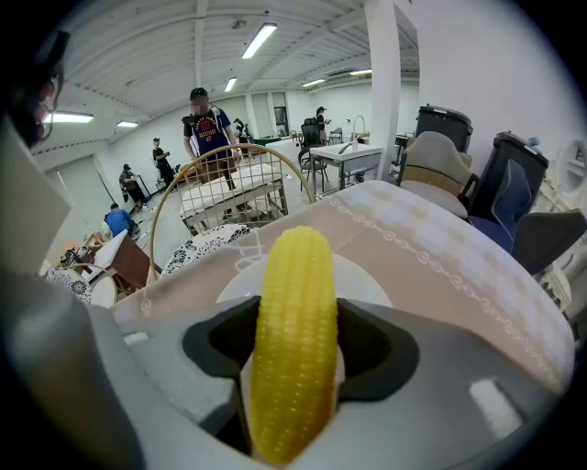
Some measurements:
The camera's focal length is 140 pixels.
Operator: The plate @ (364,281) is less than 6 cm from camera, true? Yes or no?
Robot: no
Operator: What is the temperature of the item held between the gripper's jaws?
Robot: Can't tell from the photo.
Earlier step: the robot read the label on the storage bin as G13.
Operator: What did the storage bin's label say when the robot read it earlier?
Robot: G13
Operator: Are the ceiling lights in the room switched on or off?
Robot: The ceiling lights are switched on.
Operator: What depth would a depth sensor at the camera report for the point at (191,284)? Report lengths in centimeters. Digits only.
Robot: 13.2
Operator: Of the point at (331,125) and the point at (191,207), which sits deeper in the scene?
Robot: point at (331,125)
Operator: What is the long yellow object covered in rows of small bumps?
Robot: An ear of corn.
